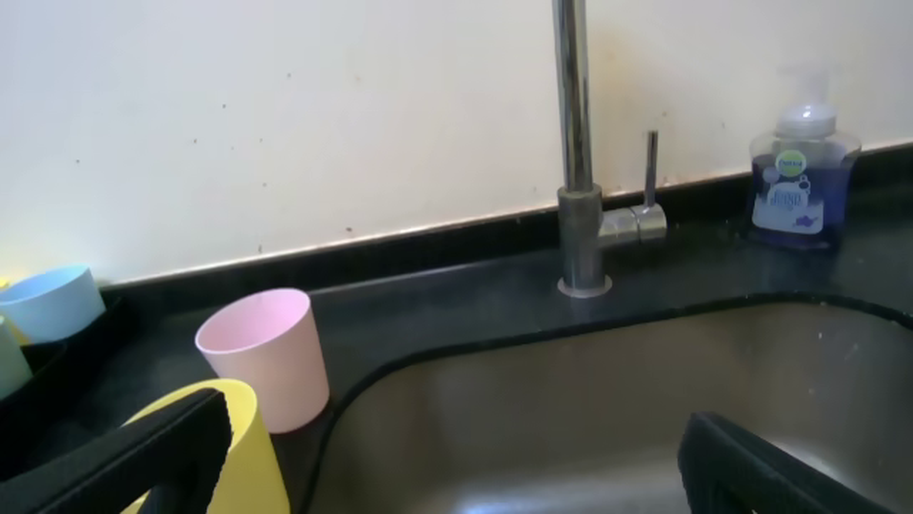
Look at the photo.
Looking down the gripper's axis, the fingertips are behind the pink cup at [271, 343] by 6 in.
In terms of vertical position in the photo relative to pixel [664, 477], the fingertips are further up.
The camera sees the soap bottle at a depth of 15 in.
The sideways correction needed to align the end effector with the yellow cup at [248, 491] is 4 in to the left.
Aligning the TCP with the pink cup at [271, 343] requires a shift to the left.
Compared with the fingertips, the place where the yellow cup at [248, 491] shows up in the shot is lower.
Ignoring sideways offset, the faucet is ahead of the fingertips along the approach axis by 11 in.
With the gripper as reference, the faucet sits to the right.
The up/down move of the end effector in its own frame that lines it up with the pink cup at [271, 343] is 4 in down.
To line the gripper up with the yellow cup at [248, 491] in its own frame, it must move 5 in down.
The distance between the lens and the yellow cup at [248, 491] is 9 in.
